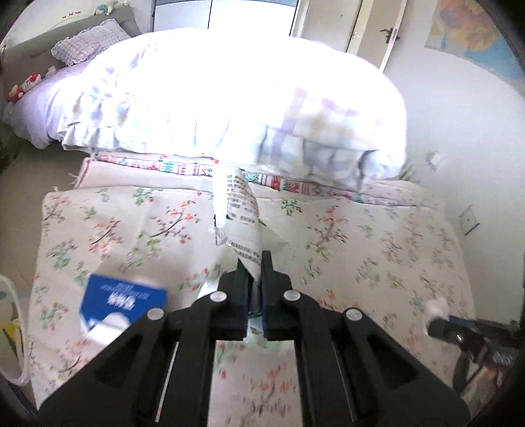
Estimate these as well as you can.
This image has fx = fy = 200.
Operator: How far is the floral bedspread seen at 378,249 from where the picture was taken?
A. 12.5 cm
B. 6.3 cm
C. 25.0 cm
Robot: C
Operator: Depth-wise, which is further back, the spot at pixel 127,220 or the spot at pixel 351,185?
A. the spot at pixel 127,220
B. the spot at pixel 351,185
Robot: B
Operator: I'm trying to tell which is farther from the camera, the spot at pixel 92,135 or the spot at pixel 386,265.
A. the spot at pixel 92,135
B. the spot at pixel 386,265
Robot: A
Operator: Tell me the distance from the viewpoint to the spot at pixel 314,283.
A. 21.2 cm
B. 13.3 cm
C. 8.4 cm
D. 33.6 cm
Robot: A
